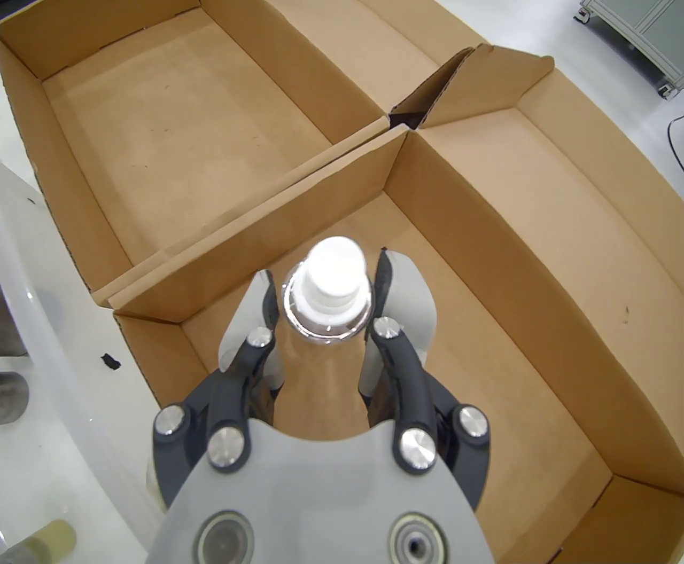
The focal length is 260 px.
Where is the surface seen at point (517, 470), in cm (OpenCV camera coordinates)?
(13.7, 14.7, 17.4)

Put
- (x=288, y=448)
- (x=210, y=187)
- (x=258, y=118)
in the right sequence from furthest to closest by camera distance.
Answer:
(x=258, y=118), (x=210, y=187), (x=288, y=448)

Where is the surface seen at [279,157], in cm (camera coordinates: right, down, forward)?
(-4.9, -10.4, 23.0)

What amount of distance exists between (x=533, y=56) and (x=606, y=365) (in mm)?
257

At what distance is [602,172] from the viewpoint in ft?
0.793

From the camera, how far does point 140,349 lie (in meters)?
0.129

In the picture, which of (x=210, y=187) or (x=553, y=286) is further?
(x=210, y=187)

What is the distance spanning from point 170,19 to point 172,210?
259 mm

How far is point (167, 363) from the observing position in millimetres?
142

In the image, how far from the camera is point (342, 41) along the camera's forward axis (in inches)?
8.09

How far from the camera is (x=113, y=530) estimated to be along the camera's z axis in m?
0.152

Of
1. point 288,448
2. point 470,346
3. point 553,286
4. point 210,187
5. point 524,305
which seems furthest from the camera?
point 210,187

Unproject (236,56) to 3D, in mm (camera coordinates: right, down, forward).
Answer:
(-103, -231, 262)

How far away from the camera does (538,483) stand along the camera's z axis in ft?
0.567

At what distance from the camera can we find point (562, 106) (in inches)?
9.73

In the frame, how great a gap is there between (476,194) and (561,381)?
0.156 m

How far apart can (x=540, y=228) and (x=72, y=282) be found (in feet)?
1.140

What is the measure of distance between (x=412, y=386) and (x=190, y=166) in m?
0.246

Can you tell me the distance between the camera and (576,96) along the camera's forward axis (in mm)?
241

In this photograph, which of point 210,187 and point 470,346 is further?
point 210,187

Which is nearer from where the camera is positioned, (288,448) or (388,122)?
(288,448)

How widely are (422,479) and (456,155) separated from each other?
18.1cm

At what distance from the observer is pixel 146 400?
6.91 inches
